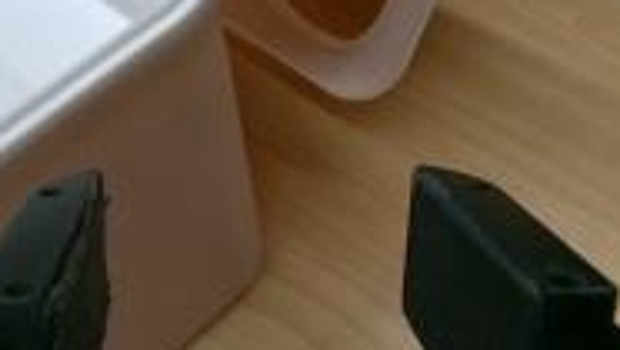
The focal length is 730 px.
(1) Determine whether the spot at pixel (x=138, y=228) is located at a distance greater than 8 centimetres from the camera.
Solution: Yes
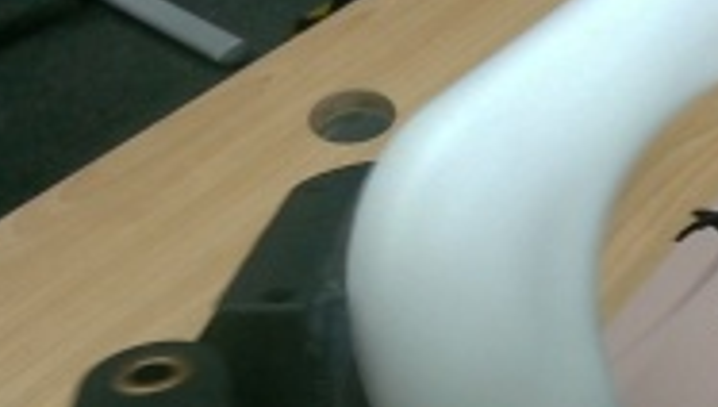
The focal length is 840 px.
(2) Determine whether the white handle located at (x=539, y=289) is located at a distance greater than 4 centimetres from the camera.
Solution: Yes
